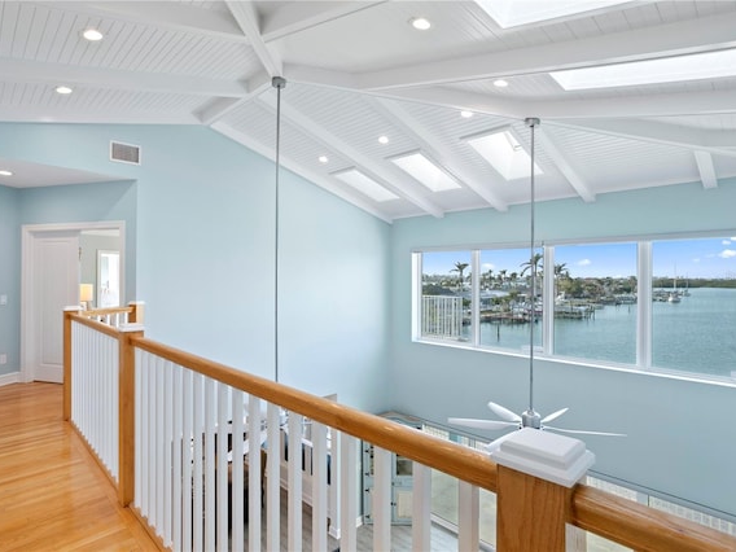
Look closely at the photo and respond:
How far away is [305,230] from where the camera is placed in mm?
7125

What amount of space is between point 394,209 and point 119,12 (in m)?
5.73

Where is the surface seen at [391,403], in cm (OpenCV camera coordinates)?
(46, 247, 844)

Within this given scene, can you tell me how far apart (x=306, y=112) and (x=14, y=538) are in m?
4.55

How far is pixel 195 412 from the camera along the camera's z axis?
1742 mm

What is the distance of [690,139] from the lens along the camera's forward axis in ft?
13.9

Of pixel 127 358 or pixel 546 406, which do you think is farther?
pixel 546 406

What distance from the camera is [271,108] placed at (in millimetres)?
5219

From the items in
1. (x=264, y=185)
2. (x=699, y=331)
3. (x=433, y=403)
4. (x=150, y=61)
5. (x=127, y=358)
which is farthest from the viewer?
(x=433, y=403)

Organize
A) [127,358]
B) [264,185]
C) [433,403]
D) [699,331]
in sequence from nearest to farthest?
[127,358]
[699,331]
[264,185]
[433,403]

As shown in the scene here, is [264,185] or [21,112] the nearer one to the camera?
[21,112]

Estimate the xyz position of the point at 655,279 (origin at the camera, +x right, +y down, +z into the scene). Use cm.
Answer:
(373, 4, 575)

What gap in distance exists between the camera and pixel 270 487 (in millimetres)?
1358

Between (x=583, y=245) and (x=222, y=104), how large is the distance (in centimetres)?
516

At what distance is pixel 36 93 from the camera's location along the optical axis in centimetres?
388

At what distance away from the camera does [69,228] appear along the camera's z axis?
5.36 m

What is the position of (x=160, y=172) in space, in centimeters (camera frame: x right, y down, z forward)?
(-262, -130, 541)

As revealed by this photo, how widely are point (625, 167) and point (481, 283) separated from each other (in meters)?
2.79

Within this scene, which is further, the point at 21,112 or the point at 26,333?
the point at 26,333

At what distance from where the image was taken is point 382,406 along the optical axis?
328 inches

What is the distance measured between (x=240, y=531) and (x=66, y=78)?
3726mm

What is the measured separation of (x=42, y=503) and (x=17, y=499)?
7.1 inches

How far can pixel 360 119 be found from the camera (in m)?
5.09
